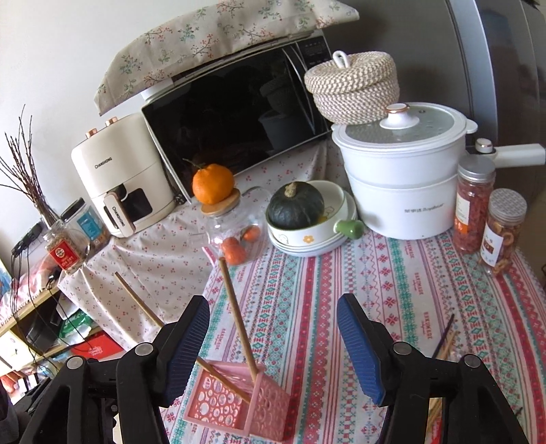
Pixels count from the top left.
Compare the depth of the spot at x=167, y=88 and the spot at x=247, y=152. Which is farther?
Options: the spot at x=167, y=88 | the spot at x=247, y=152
the spot at x=247, y=152
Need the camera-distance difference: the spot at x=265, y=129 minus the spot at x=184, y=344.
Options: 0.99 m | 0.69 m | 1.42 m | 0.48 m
0.48 m
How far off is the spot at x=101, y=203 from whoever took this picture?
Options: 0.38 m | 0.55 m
0.55 m
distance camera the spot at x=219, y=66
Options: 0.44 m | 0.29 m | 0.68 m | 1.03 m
0.44 m
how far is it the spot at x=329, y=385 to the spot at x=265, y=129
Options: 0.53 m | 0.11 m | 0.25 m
0.53 m
